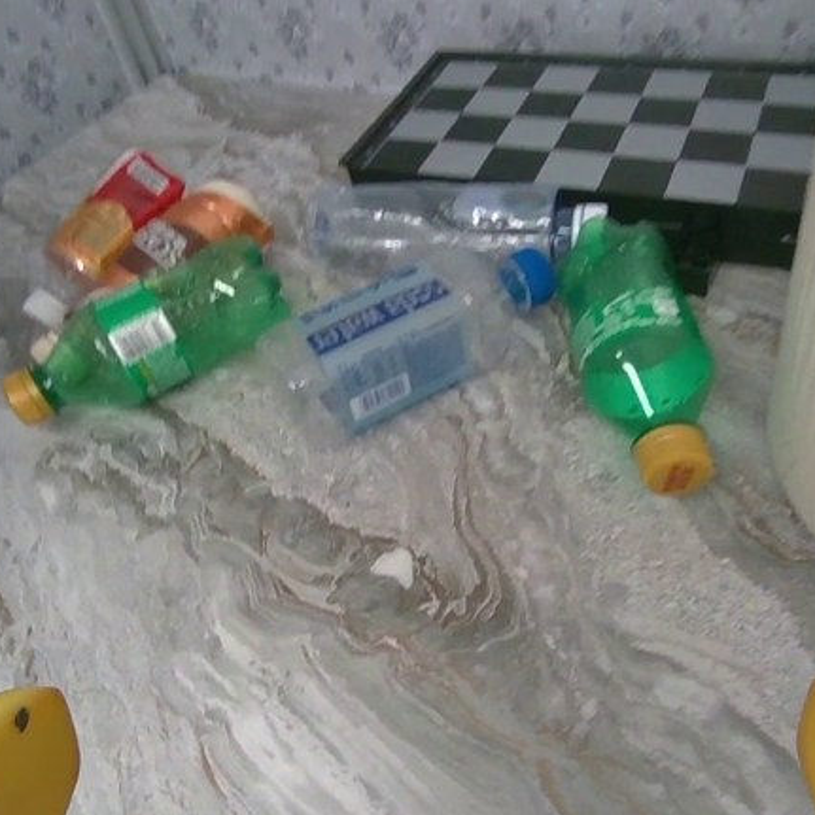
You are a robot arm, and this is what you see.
<question>If this image were projected onto a see-through screen, is the yellow cap near [674, 456] on the right or left for viewers on the projector's side?
A: left B: right</question>
<answer>B</answer>
<question>When the wrist drifts right in the image from above the yellow cap near [674, 456], is it going toward or away from the green plastic bottle near [165, 329]?
A: away from B: toward</question>
<answer>A</answer>
<question>Which one is the better candidate to cover up the other by being placed over it, the yellow cap near [674, 456] or the green plastic bottle near [165, 329]?
A: the green plastic bottle B: the yellow cap</question>
<answer>A</answer>
<question>Sorting by position in the frame with the lowest in the image listed first, which of the yellow cap near [674, 456] or the green plastic bottle near [165, 329] comes first?
A: the yellow cap B: the green plastic bottle</question>
<answer>A</answer>
